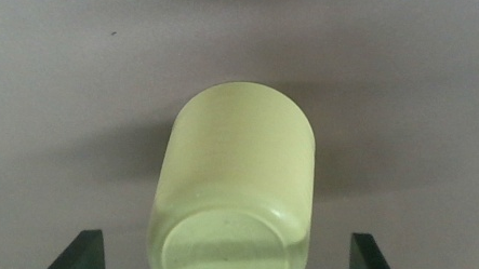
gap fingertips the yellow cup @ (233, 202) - 0.040 m
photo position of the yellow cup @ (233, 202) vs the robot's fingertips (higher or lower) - higher
